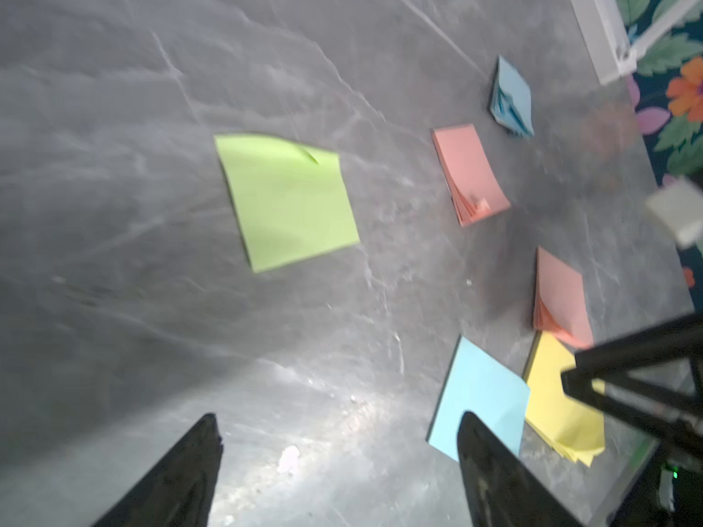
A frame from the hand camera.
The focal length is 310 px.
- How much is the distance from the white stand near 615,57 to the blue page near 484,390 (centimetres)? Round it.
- 46 centimetres
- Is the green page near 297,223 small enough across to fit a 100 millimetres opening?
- yes
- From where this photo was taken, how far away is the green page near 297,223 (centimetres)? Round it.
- 19 centimetres
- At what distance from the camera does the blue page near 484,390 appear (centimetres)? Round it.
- 24 centimetres
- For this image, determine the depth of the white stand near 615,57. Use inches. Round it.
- 16 inches
